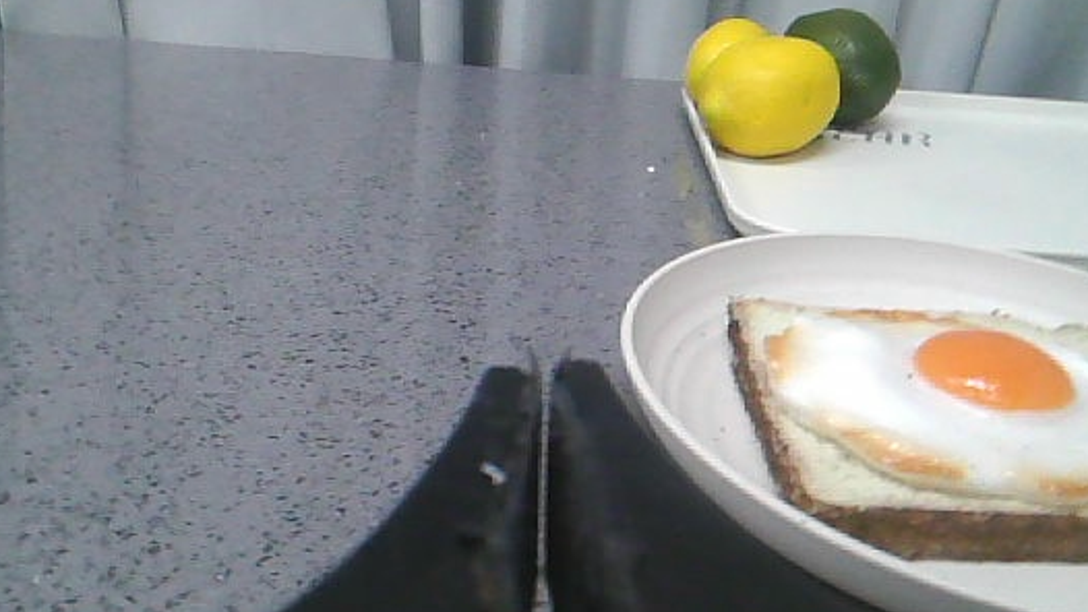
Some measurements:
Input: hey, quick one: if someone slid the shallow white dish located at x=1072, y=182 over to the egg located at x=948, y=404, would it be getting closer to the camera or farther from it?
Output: closer
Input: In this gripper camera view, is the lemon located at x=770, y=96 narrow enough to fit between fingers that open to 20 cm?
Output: yes
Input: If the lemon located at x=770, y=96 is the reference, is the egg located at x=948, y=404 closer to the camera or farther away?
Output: closer
